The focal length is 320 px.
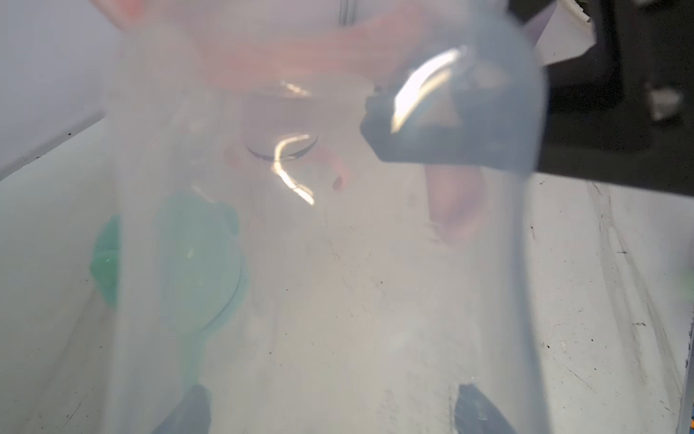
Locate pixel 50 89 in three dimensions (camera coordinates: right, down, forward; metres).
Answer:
(-0.369, -0.149, 0.383)

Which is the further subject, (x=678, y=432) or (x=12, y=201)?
(x=12, y=201)

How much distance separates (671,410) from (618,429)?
63mm

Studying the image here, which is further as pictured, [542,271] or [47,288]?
[542,271]

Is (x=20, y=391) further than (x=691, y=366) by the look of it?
No

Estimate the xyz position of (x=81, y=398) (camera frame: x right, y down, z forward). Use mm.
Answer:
(-232, 148, 270)

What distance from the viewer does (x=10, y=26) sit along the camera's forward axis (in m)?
0.325

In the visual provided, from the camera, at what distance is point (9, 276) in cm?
31.1

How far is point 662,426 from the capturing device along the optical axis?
0.313m

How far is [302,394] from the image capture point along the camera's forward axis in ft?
0.932

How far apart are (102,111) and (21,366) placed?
0.314 metres

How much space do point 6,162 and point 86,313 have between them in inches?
9.53

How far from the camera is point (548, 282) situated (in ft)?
1.221

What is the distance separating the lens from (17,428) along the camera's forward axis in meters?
0.255

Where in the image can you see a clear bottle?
(331, 305)

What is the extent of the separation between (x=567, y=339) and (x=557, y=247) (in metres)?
0.103

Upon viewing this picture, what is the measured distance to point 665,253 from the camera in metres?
0.409

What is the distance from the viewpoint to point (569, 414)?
0.308 metres
